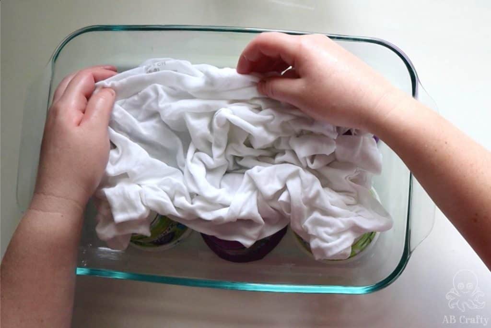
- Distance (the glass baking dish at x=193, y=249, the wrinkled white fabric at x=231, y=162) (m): 0.10
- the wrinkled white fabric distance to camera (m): 0.47
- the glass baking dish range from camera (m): 0.52
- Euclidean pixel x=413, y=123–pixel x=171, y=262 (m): 0.25
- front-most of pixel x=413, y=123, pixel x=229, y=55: pixel x=413, y=123
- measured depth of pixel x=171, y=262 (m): 0.51
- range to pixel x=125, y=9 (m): 0.58
